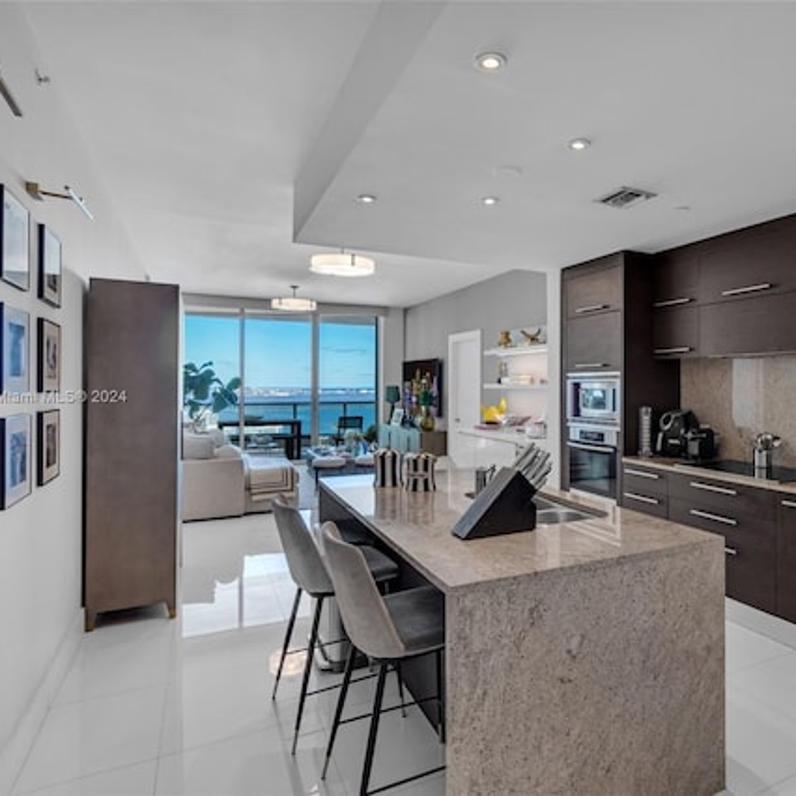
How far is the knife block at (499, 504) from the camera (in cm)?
205.3
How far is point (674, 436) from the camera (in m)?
4.25
